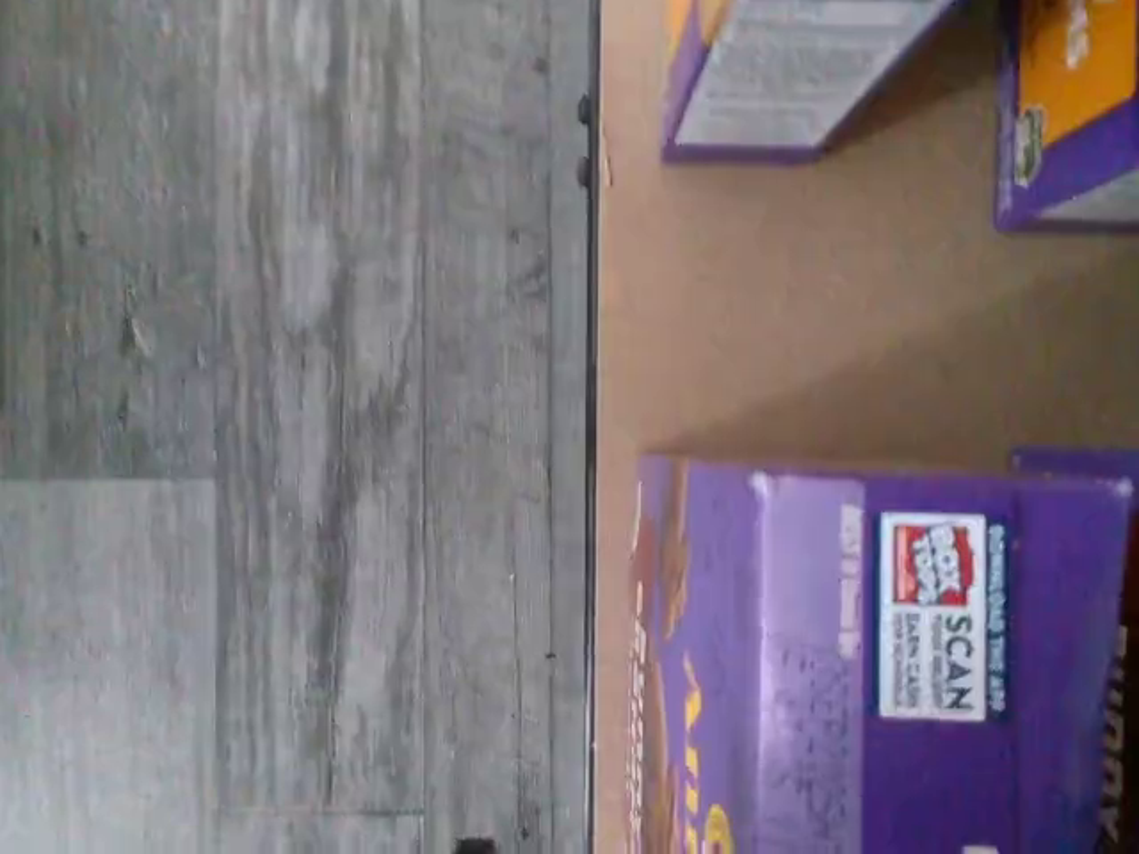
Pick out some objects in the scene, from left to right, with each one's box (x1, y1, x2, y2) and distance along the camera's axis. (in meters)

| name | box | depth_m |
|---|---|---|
| purple cardboard box | [626, 457, 1130, 854] | 0.129 |
| purple cardboard box | [662, 0, 957, 162] | 0.255 |
| purple cardboard box | [997, 0, 1139, 231] | 0.285 |

